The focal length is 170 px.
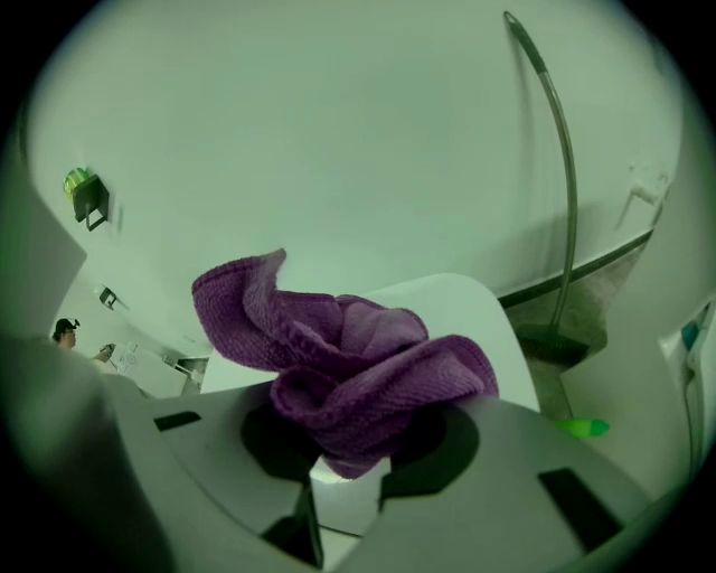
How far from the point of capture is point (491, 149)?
20.4 centimetres

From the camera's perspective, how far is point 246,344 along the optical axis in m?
0.063

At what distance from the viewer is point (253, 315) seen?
63 millimetres

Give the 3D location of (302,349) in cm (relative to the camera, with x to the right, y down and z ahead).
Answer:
(-2.5, 2.7, 6.7)

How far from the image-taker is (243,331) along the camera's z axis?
65 mm

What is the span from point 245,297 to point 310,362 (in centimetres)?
4.0

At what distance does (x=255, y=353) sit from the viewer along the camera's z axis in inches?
2.49

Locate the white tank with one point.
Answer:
(476, 319)

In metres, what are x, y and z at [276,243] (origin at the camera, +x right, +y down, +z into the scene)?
(-0.190, -0.095, 0.349)

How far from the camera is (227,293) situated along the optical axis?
0.204 feet

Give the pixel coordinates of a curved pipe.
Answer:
(567, 147)

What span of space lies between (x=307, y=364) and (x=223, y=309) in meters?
0.045

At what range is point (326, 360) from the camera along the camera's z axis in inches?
2.75

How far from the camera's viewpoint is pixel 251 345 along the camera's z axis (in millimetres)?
64

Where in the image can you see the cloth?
(348, 359)
